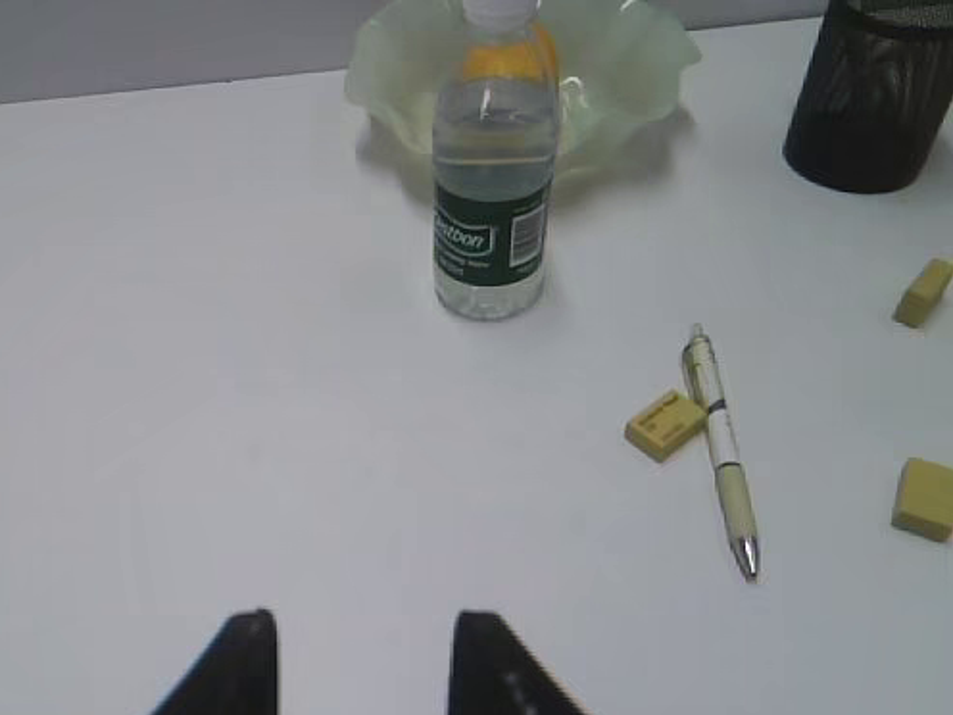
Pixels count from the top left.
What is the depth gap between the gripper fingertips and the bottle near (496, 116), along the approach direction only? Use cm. 34.8cm
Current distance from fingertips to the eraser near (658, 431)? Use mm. 345mm
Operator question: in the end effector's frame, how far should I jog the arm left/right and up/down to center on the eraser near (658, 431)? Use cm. right: 14.1cm / down: 8.4cm
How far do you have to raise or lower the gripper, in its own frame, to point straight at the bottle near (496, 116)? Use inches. up: 2.0in
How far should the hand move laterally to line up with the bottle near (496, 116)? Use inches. right: 2.6in
